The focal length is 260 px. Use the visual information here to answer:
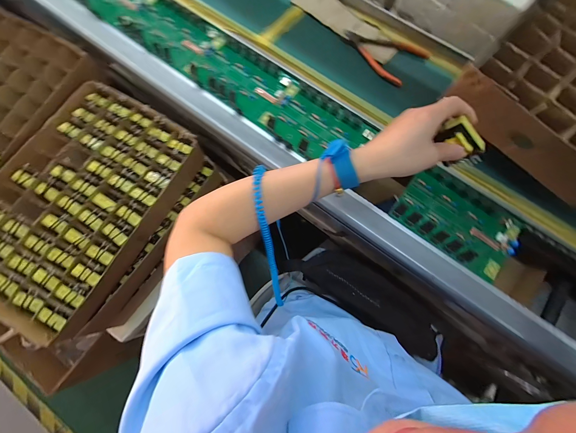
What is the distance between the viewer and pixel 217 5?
0.606 metres

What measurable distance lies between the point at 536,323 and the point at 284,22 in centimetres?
65.2

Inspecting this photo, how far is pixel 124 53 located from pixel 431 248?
2.056ft

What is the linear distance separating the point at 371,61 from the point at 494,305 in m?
0.450

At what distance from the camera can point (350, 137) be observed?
1.464 ft

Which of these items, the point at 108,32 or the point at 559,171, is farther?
the point at 108,32

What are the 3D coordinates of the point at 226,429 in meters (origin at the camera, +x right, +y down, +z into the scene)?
(-0.031, 0.106, 0.129)

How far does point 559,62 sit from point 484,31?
0.179 meters

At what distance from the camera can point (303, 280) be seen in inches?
20.91

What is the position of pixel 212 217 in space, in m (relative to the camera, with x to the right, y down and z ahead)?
(-0.082, 0.001, 0.280)

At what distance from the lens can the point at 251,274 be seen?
112.0cm

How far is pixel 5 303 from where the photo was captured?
400 millimetres

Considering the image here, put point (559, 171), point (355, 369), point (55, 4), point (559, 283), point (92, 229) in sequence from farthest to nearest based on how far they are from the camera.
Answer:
point (55, 4) > point (559, 283) > point (92, 229) > point (559, 171) > point (355, 369)

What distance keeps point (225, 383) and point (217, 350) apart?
2.6cm

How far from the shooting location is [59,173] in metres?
0.452

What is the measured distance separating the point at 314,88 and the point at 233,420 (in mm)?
482

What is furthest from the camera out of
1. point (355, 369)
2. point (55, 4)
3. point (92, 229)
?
point (55, 4)

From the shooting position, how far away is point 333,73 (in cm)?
50.1

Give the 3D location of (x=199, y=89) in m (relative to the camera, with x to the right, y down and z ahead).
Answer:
(-0.159, -0.227, 0.462)

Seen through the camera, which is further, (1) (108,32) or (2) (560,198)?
(1) (108,32)

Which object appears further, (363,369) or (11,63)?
(11,63)

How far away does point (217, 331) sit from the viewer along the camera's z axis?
187 mm

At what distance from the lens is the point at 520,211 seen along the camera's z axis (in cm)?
40.8
